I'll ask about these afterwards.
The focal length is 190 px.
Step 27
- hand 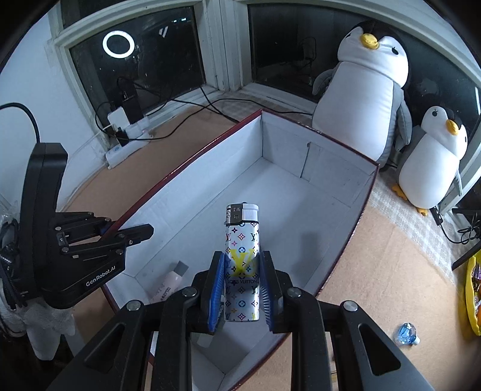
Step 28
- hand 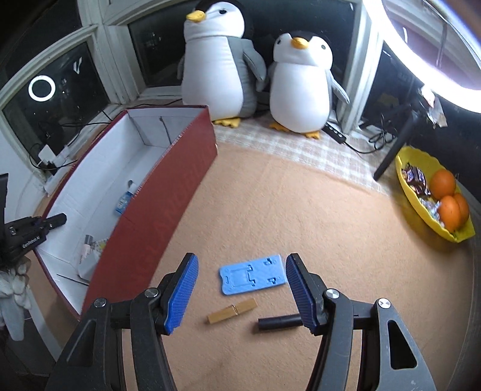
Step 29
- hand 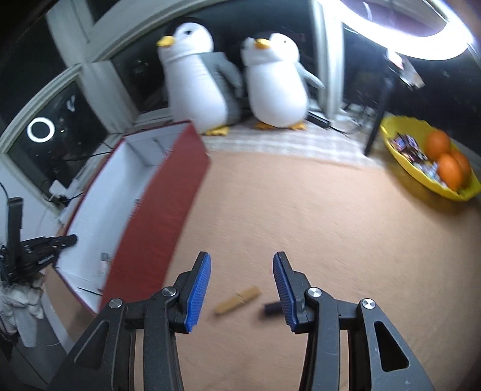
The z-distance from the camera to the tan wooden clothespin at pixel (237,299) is 20 cm.
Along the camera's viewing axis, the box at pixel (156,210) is 22 cm out.
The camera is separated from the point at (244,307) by 21 cm.
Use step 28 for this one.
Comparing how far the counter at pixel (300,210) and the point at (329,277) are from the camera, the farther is the counter at pixel (300,210).
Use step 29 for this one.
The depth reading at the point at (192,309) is 7 cm.
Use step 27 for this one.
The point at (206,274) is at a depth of 9 cm.
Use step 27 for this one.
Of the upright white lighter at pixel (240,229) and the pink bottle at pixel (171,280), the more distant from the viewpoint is the pink bottle.
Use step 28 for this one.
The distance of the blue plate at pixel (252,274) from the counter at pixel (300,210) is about 12 cm.
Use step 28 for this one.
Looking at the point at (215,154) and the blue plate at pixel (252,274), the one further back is the point at (215,154).
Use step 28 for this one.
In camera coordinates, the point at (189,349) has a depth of 17 cm.
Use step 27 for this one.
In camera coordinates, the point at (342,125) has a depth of 27 cm.
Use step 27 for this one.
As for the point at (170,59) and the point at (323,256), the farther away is the point at (170,59).
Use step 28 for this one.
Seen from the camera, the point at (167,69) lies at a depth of 44 cm.
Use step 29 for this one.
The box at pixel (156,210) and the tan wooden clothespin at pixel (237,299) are 15 cm apart.
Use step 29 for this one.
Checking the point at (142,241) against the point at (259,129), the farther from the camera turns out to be the point at (259,129).
